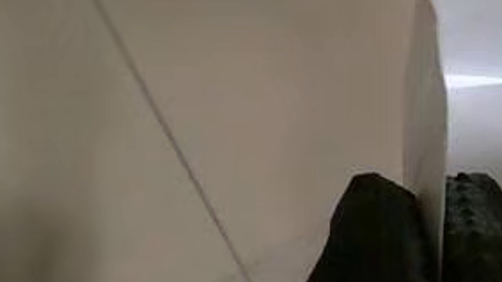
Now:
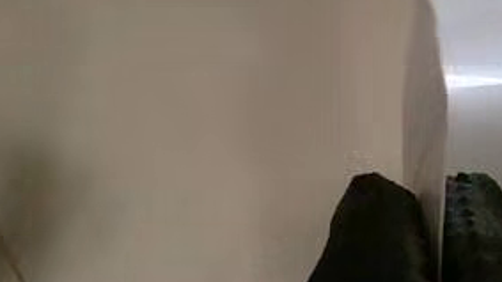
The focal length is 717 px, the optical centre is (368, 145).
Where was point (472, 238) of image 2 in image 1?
on the gripper
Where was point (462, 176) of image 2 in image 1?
on the gripper
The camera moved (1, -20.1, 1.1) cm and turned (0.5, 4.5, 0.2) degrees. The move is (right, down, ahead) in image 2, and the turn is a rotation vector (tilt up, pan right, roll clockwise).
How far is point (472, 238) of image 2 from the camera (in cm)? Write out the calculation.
Match in image 1: it moves with the camera, so can't triangulate
Estimated depth: about 7.4 cm
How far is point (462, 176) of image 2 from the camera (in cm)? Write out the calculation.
Match in image 1: it moves with the camera, so can't triangulate
Estimated depth: about 8.8 cm
